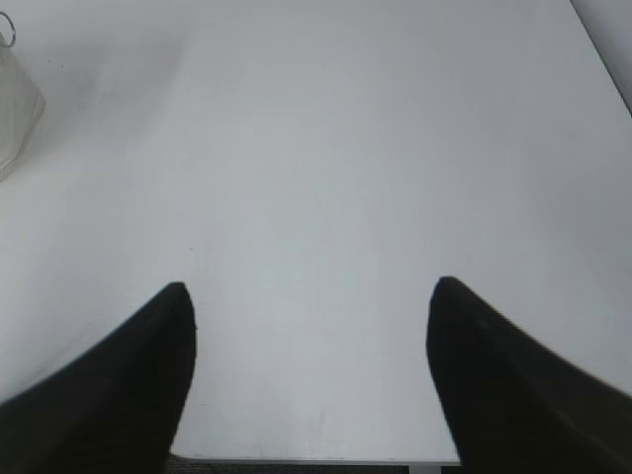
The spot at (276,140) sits 42.6 cm from the camera.
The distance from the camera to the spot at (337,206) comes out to 38.4 cm.
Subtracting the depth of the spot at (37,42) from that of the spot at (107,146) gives -8.6 cm.
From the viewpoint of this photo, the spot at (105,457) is 7.3 cm away.
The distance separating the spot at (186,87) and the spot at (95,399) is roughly 43.6 cm.
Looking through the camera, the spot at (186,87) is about 46.9 cm away.
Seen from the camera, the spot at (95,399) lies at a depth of 7.3 cm.
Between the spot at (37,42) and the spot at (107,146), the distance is 18.5 cm.
